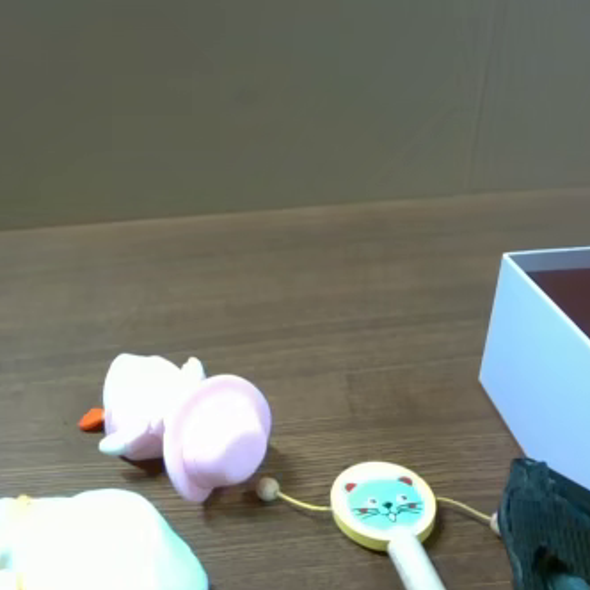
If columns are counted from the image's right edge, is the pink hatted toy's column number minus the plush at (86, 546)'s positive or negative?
negative
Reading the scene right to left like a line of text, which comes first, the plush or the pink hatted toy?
the pink hatted toy
